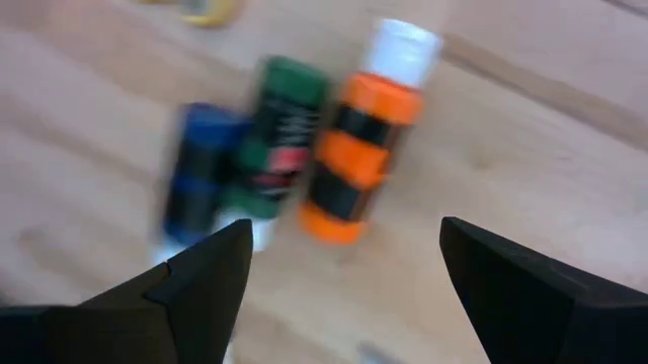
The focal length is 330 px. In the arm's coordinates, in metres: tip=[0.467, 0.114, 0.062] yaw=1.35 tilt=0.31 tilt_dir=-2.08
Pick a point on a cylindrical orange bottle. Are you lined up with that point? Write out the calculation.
Cylindrical orange bottle: pixel (361, 133)
Where the gripper would land: (374, 194)
Gap right in the image ≈ -0.005 m
Gap up in the image ≈ 0.029 m
Image right, in the arm's axes = (cos(yaw), sin(yaw)) = (cos(1.35), sin(1.35)) = (0.219, 0.976)
Image up, in the arm's axes = (-sin(yaw), cos(yaw)) = (-0.976, 0.219)
Move = gap right * image right + gap up * image up = -0.005 * (0.219, 0.976) + 0.029 * (-0.976, 0.219) = (-0.029, 0.001) m
Goal = tip + move = (0.467, 0.114) + (-0.029, 0.001) = (0.438, 0.115) m
Distance to move = sqrt((-0.029)^2 + 0.001^2) = 0.029 m
Lined up (within 0.02 m)? 0.029 >= 0.02, so no
